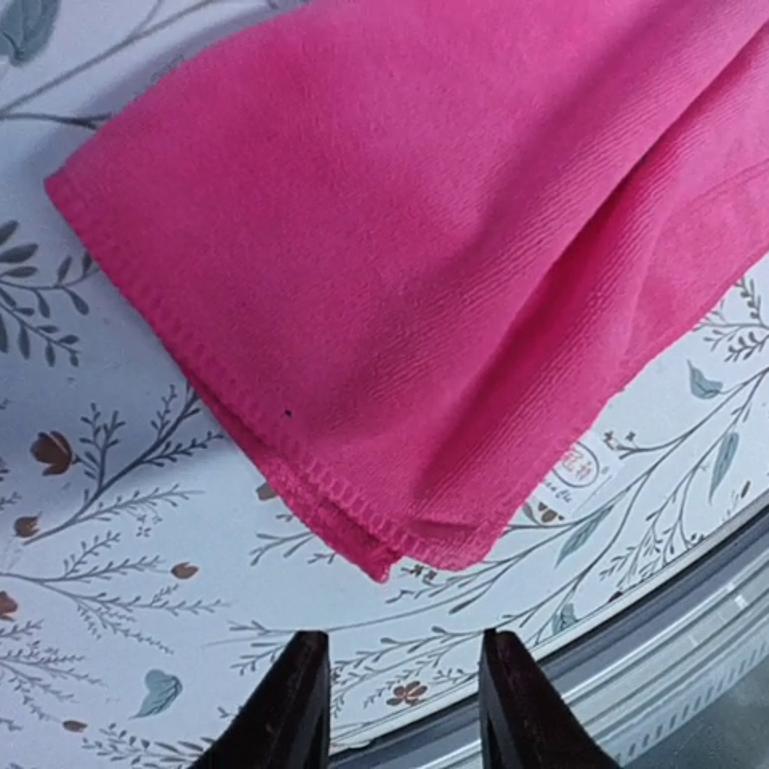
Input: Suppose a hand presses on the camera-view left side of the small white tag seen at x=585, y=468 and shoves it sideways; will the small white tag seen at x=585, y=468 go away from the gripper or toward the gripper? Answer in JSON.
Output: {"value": "away from the gripper"}
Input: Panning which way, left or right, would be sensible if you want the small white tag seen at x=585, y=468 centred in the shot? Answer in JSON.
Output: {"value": "right"}
